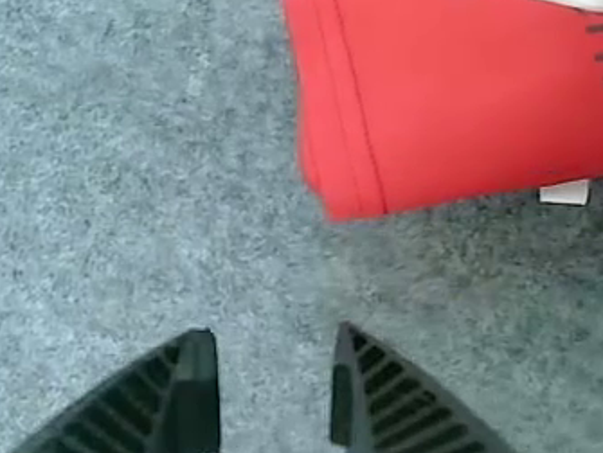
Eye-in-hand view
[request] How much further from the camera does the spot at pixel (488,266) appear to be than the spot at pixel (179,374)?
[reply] Estimated 5.8 in.
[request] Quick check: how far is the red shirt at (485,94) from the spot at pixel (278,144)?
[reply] Looks like 3.0 in.
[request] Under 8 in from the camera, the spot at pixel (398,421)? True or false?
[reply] true
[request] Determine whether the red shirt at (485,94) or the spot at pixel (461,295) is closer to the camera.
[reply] It's the red shirt at (485,94).
